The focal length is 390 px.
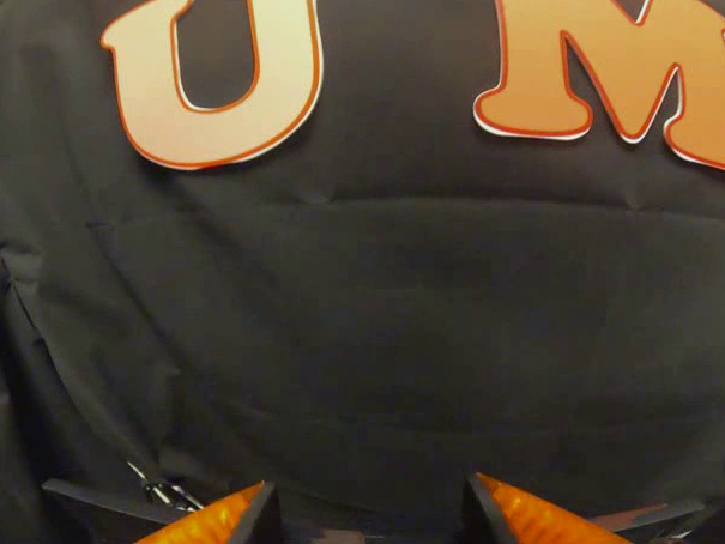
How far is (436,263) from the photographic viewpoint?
0.431 m

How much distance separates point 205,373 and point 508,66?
0.660m

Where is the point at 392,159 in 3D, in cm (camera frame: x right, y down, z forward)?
(3.0, -13.4, 38.4)

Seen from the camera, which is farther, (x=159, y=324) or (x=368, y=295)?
(x=159, y=324)

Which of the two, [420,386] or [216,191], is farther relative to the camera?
[420,386]

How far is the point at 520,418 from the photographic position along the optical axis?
508 mm

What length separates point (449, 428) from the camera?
54.0 centimetres

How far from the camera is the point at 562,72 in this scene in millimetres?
297

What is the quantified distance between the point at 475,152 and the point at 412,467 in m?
0.587

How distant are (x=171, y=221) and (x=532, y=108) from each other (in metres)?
0.460

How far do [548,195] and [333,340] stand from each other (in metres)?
0.339

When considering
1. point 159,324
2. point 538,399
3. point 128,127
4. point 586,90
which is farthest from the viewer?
point 159,324

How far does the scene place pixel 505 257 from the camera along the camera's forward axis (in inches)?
16.23

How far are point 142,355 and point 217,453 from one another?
0.302 meters

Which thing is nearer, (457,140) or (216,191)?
(457,140)

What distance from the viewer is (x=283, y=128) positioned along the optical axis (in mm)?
382

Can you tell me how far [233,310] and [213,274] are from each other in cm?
6.6

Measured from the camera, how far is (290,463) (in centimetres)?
66.0

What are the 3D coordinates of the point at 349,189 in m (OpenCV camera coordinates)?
(-0.014, -0.102, 0.409)

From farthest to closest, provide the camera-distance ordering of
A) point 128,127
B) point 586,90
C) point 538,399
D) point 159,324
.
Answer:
point 159,324 > point 538,399 > point 128,127 > point 586,90

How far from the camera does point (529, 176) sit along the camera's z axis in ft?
1.197

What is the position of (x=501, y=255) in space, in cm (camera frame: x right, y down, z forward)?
(15.4, -2.4, 41.2)

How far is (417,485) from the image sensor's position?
623 millimetres
